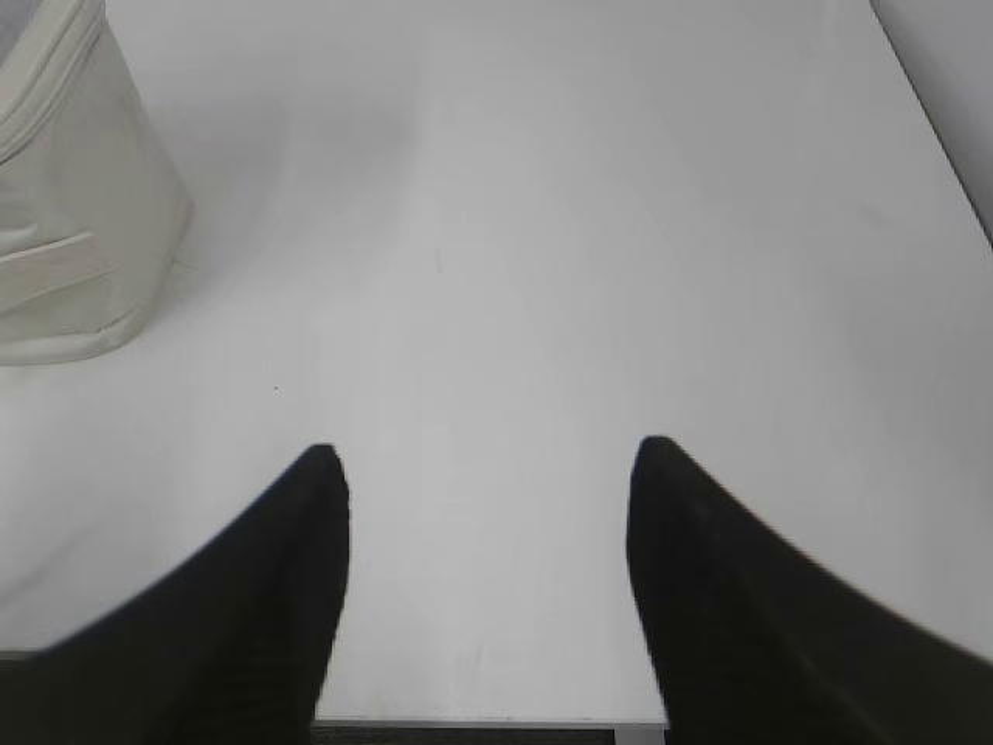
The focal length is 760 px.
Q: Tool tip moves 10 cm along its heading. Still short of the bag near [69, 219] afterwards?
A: Yes.
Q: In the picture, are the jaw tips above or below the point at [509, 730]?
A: In the picture, the jaw tips are above the point at [509, 730].
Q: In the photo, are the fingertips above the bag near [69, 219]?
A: No.
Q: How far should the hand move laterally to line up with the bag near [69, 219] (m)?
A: About 0.192 m left, I think.
